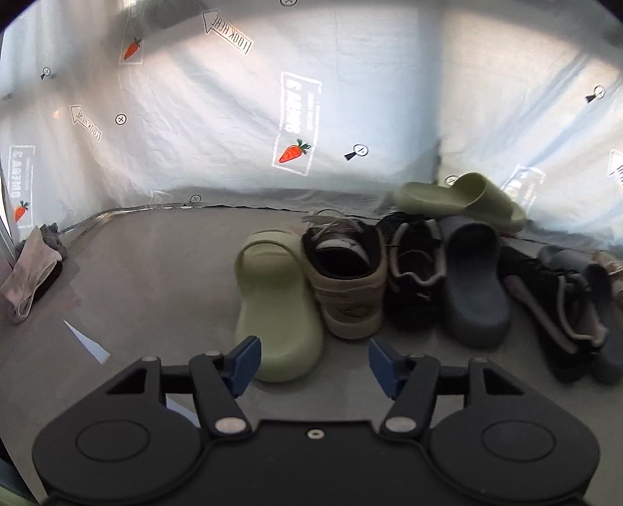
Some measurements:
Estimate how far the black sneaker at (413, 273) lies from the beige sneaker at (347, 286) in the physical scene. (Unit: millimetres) 68 millimetres
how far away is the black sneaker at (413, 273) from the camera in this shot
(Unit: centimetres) 27.9 centimetres
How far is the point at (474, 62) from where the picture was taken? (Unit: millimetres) 315 millimetres
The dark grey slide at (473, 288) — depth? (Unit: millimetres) 320 millimetres
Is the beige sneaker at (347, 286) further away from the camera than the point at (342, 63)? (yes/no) No
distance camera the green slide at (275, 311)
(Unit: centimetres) 31.5 centimetres
